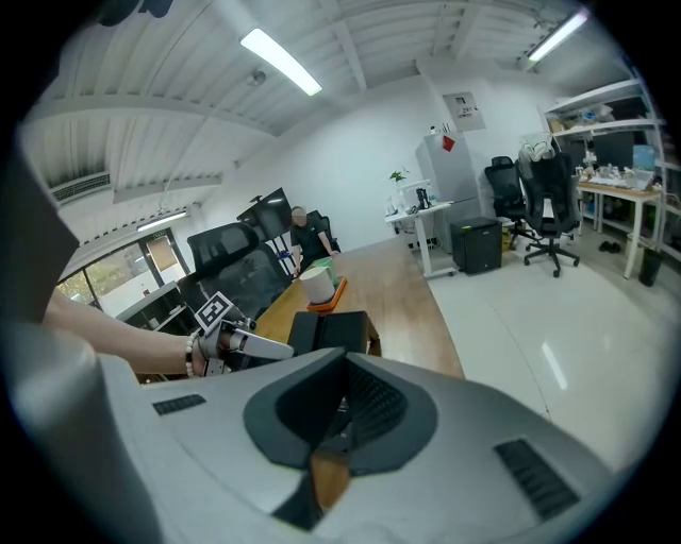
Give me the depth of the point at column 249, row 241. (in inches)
27.2 in
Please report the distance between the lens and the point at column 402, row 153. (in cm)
183.4 cm
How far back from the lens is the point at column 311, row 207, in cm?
251.1 cm
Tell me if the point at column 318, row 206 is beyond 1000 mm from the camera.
yes
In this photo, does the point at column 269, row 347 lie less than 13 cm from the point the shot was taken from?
no
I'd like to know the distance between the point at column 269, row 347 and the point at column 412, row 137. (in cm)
264.7 cm
